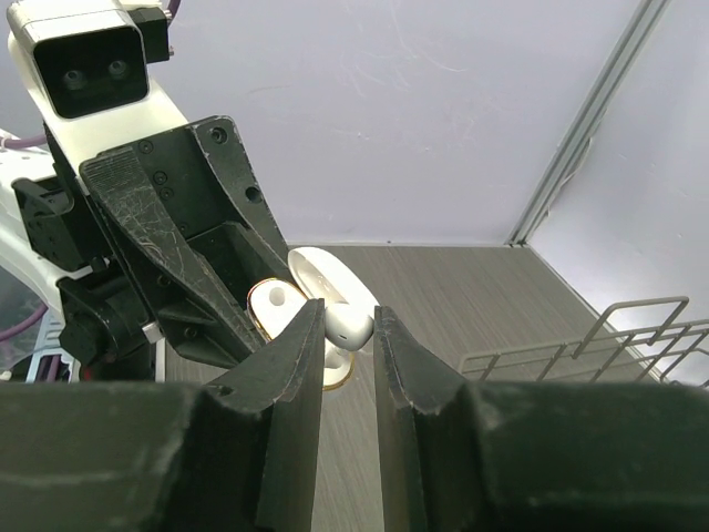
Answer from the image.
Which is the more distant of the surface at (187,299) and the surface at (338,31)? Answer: The surface at (338,31)
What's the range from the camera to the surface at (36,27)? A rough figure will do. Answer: ~16 cm
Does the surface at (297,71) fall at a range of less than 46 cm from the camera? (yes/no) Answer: No
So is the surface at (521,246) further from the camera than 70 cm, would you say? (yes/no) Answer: Yes
